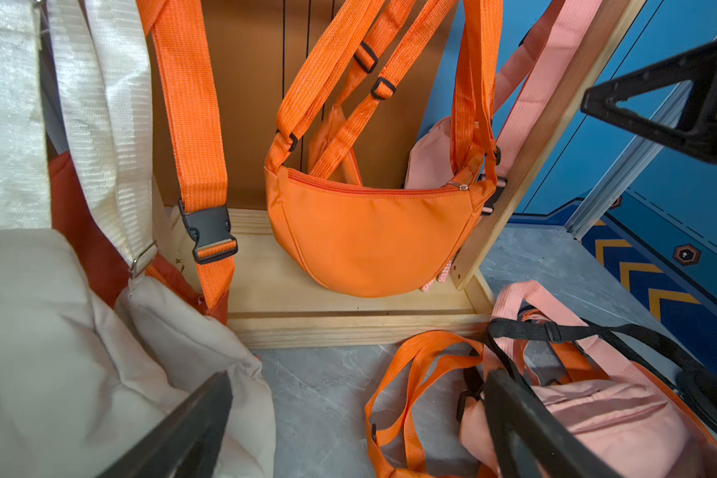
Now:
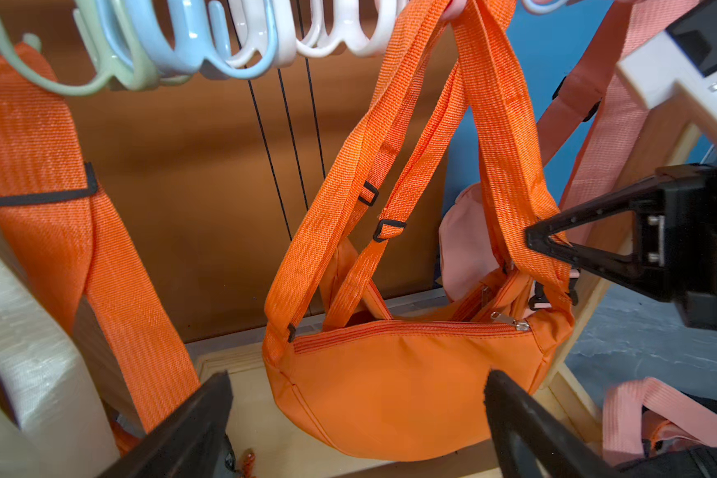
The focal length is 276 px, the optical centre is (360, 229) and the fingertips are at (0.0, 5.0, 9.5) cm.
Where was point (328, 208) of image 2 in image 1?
[337, 38]
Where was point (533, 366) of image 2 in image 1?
[464, 219]
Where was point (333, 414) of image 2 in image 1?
[310, 243]
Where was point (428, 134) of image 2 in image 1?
[427, 9]
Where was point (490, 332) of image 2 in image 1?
[440, 193]
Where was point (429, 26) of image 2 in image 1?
out of view
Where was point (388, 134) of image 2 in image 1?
[394, 2]
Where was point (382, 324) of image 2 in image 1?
[356, 188]
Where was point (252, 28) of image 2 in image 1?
out of view
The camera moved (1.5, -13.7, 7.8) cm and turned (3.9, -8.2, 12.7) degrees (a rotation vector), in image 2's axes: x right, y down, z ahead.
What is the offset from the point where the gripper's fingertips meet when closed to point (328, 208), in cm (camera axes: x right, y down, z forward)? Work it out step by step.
Same point in image 1: (337, 38)
Lens distortion: small, but non-square pixels can throw off triangulation
Estimated depth ≈ 19.3 cm
Right of the camera = (x − centre x) × depth / focal length = (328 − 360) × 19.3 / 276 = -2.2 cm
Down from the camera = (y − centre y) × depth / focal length = (208 − 229) × 19.3 / 276 = -1.5 cm
From the fingertips = (right, down, depth) − fingertips = (-2.2, -1.5, 19.3) − (0.0, 5.0, 9.5) = (-2.2, -6.5, 9.8) cm
Would the fingertips close on that exact spot? no
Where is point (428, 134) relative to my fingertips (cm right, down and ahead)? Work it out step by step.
Same point in image 1: (427, 9)
Lens distortion: small, but non-square pixels can throw off triangulation
Estimated depth ≈ 19.2 cm
Right of the camera ≈ 4.7 cm
Down from the camera ≈ -6.2 cm
From the fingertips = (right, down, depth) − fingertips = (4.7, -6.2, 19.2) − (0.0, 5.0, 9.5) = (4.7, -11.2, 9.7) cm
Would the fingertips close on that exact spot? no
